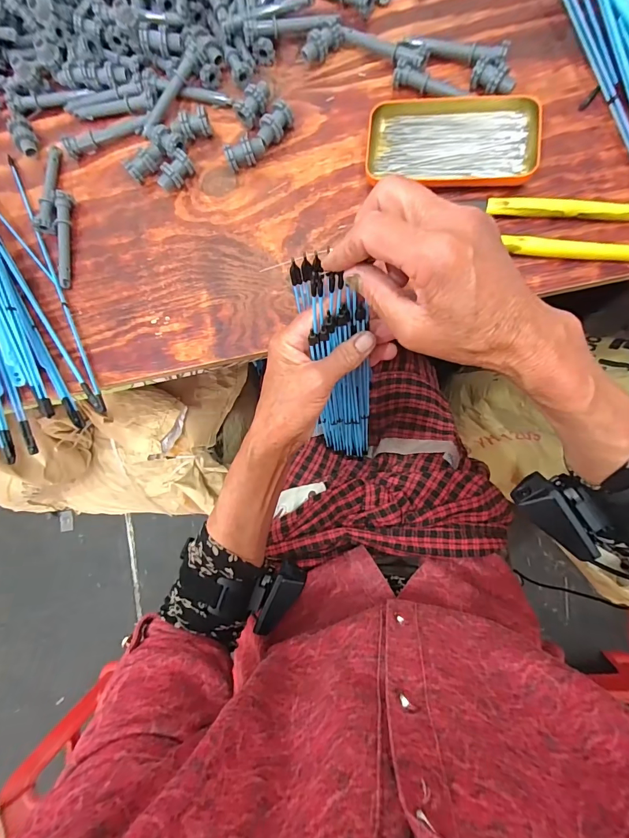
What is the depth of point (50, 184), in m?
0.404
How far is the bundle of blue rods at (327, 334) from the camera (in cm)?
41.8
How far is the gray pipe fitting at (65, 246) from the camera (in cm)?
40.3
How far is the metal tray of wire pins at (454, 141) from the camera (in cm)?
35.4
